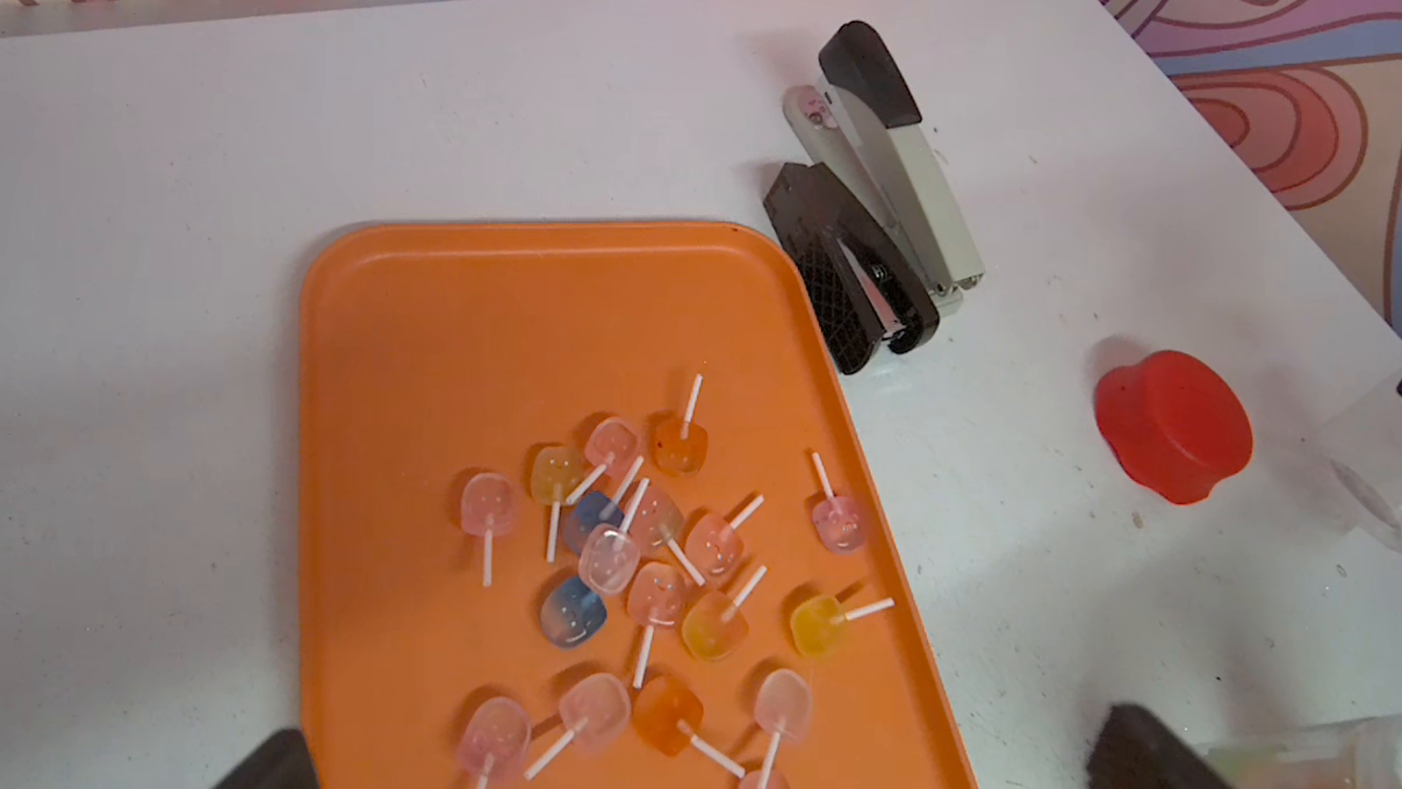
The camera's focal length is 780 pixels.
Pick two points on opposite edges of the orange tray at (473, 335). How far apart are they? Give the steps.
True size: about 23.1 cm
Edges: (301, 634), (921, 629)
Apparent size = sqrt((921 - 301)^2 + (634 - 629)^2) = 620 px
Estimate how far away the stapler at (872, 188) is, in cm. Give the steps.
True size: about 9.2 cm
Edges: (774, 229), (939, 161)
Apparent size = sqrt((939 - 774)^2 + (229 - 161)^2) = 178 px
Distance from the camera = focal length * true size / apparent size = 780 * 9.2 / 178 = 40.3 cm
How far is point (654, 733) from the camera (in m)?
0.27
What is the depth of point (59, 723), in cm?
23.0
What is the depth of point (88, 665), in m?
0.24
